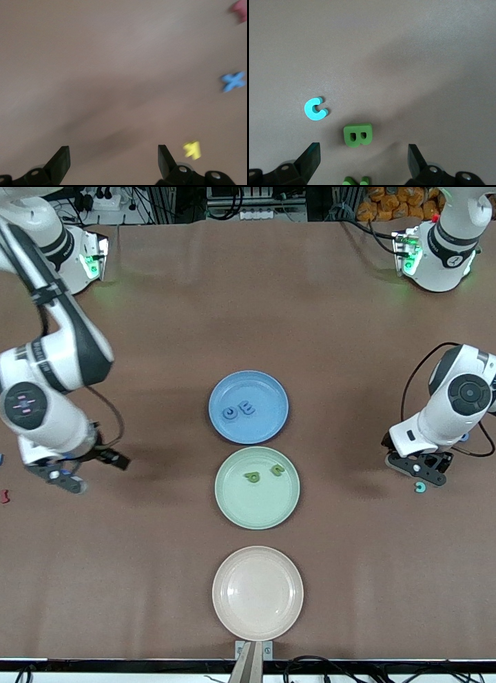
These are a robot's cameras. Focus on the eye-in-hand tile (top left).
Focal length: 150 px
up-down alignment to the blue letter at (233, 81), tool frame (inches): up by 2.7
hand lateral shift for the blue letter at (233, 81) (inches): right by 7.8
the blue letter at (233, 81) along-axis offset from the jaw tips (inches): 3.7
